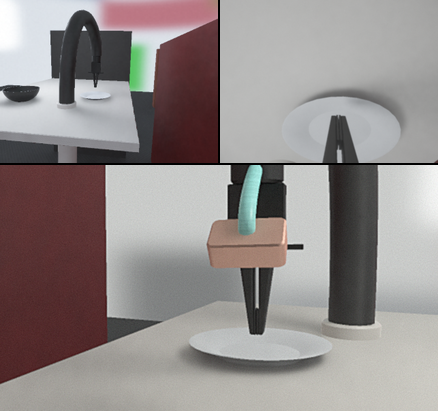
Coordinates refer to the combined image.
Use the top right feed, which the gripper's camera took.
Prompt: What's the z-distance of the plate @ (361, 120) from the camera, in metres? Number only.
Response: 0.198

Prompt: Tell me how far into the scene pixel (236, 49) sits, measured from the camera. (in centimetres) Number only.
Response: 14.4

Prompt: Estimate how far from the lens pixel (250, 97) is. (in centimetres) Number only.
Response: 18.6

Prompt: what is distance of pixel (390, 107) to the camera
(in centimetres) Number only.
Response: 18.6

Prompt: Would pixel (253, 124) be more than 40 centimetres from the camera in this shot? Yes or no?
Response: no

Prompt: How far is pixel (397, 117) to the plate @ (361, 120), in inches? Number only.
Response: 2.1

